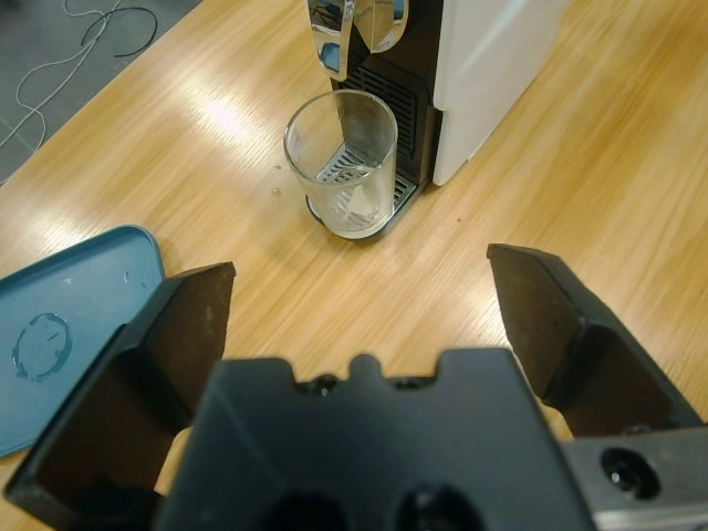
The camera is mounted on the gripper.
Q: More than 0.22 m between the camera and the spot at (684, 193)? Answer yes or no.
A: yes
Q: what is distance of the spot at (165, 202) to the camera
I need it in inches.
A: roughly 13.3 in
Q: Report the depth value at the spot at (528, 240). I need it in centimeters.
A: roughly 28.7 cm
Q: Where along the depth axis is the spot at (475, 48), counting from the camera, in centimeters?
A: roughly 18.4 cm
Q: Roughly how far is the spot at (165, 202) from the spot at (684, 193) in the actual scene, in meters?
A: roughly 0.491 m
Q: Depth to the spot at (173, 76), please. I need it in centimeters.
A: roughly 38.9 cm
